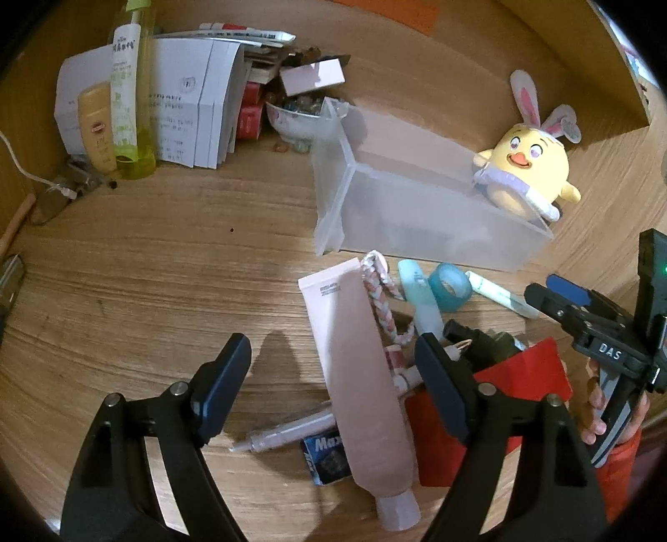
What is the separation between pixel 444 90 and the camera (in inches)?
12.24

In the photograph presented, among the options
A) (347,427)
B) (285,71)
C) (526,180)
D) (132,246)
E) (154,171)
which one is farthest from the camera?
(526,180)

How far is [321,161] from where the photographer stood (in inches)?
8.68

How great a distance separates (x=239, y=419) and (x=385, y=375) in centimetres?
7.7

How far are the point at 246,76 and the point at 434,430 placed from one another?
1.052 feet

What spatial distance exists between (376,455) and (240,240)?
0.535 ft

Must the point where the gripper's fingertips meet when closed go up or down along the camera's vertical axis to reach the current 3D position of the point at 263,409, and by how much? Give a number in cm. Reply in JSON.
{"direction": "down", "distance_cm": 3.7}

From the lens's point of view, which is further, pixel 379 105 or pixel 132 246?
pixel 379 105

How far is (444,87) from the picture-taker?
308 millimetres

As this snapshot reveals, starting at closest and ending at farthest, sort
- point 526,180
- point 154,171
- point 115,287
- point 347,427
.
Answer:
point 347,427 < point 115,287 < point 154,171 < point 526,180

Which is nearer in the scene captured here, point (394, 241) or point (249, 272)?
point (249, 272)

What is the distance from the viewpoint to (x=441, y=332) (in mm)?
161

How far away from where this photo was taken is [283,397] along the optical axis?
0.122m

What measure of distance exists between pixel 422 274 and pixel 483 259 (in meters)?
0.095

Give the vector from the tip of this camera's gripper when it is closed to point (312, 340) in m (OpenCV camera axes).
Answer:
(-0.013, 0.007, 0.017)

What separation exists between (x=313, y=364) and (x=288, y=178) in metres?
0.186

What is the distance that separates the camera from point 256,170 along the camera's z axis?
24.3cm

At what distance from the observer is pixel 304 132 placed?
0.882 feet

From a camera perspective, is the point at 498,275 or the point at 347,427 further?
the point at 498,275

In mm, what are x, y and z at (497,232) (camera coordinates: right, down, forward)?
(148, -34, 196)

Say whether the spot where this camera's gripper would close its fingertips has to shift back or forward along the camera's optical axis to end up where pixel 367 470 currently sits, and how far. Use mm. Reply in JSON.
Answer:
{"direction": "back", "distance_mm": 41}

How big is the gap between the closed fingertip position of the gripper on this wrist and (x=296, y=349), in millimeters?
27

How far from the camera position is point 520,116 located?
329 millimetres

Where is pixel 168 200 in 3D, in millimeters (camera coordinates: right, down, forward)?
(-144, -60, 185)

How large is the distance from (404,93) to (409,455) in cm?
43.1

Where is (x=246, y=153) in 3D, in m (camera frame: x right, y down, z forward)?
(-0.100, -0.134, 0.260)

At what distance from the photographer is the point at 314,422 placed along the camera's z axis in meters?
0.104
